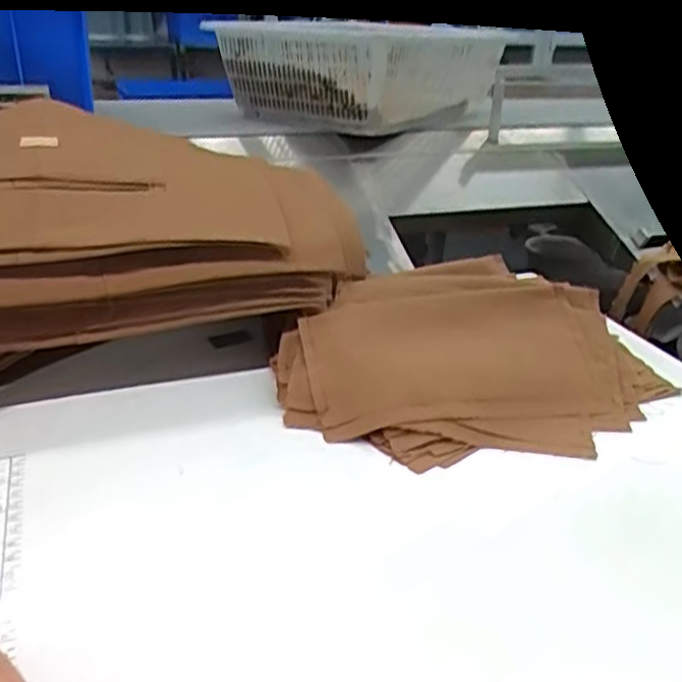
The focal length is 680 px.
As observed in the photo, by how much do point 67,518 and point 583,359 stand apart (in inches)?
14.01

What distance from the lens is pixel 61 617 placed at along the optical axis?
0.375 meters

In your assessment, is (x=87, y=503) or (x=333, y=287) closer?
(x=87, y=503)

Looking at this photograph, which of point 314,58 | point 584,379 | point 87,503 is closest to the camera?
point 87,503

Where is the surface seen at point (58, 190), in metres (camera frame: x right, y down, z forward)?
(-0.207, -0.110, 0.501)

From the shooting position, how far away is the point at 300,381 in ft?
1.542

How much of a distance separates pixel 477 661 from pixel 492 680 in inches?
0.52

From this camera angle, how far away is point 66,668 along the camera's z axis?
376 millimetres

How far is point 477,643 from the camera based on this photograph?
0.416m

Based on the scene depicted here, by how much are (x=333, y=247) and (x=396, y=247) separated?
375 mm

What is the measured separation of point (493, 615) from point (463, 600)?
2.0cm

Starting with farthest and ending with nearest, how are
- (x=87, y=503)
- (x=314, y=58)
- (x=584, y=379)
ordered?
(x=314, y=58)
(x=584, y=379)
(x=87, y=503)

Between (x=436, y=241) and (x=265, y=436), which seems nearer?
(x=265, y=436)

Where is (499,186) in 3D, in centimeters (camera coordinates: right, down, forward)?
(24.1, -23.5, 103.9)

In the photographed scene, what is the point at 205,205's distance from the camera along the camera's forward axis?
58.6cm

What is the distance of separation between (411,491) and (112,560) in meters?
0.180

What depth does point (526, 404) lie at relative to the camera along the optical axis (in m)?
0.460

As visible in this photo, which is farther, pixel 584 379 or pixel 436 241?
pixel 436 241

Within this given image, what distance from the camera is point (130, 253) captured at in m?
0.472

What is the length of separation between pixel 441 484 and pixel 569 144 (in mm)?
883

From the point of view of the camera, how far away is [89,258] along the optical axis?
1.524 ft

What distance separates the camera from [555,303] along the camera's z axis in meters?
0.515

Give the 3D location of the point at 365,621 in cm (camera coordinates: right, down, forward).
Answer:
(1.5, 17.1, 41.5)
